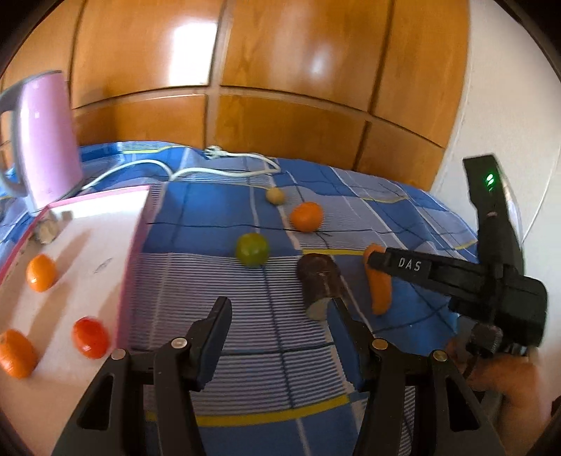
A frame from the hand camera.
[INFO] proximity winner the point at (x=110, y=184) vs the point at (x=304, y=415): the point at (x=304, y=415)
[INFO] estimated depth of the point at (x=261, y=337): 148 mm
[INFO] lens-to-point at (x=413, y=289) distance: 212 mm
